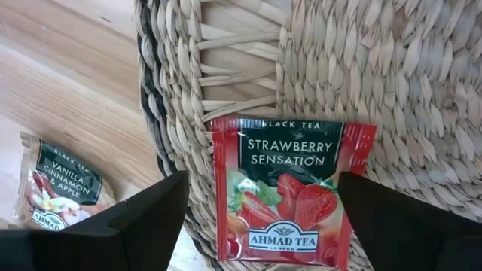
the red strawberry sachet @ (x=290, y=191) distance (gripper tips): 1.2 centimeters.
